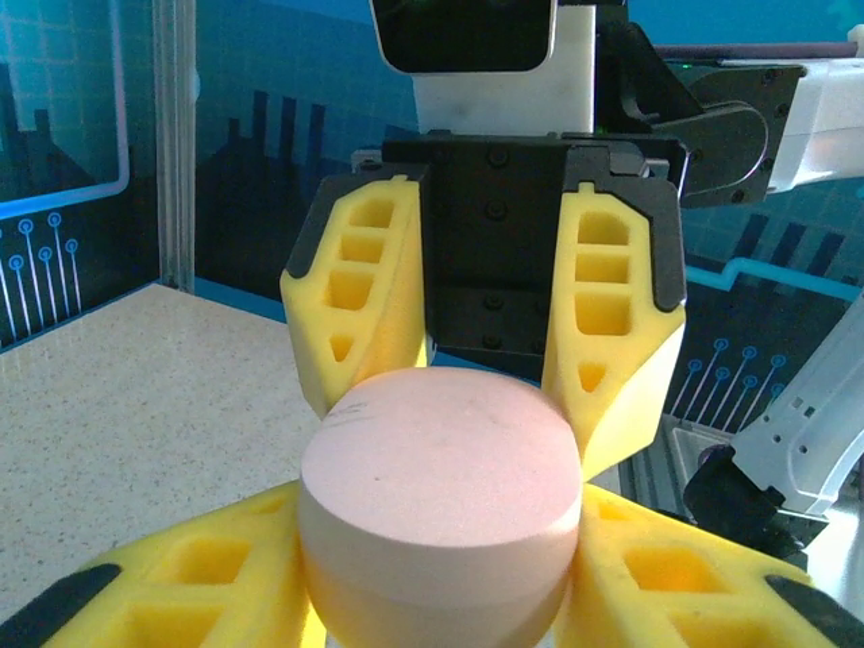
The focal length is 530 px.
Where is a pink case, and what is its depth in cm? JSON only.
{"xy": [439, 488], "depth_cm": 6.4}
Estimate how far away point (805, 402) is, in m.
0.375
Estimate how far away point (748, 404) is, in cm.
71.1
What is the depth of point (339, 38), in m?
0.656
